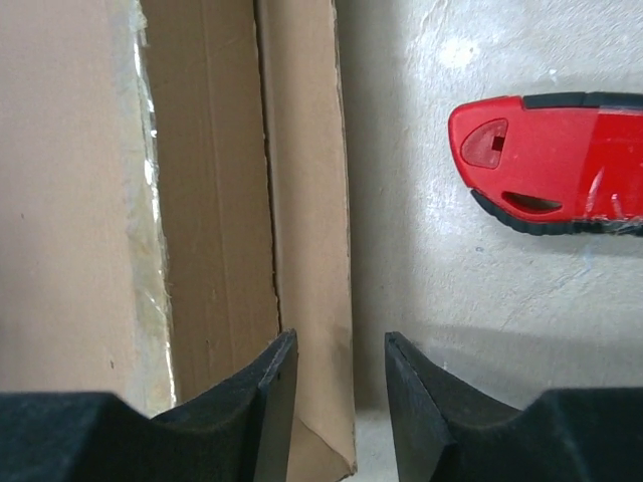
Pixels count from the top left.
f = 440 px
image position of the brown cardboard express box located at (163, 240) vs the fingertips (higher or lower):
higher
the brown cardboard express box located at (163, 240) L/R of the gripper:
left
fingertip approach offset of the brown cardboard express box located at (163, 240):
1.9 centimeters
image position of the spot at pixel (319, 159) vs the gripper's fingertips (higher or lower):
higher
